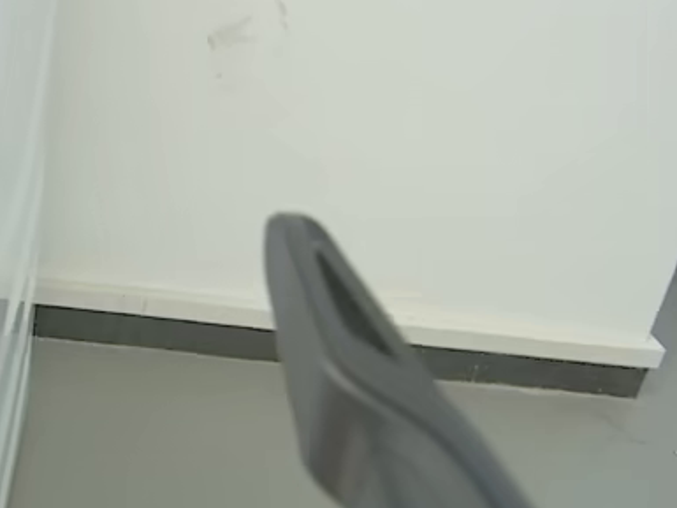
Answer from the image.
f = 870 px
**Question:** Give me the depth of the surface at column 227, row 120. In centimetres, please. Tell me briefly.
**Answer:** About 88.5 cm.

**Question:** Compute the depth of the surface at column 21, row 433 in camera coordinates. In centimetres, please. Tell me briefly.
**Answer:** Close to 82.5 cm.

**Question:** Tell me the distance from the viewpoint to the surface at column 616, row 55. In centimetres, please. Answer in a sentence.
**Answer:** Its depth is about 92.2 cm.

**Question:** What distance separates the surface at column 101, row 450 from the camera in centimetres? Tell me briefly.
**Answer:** Roughly 83.3 cm.

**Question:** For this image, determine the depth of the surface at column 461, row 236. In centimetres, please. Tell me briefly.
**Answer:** Looks like 99.0 cm.

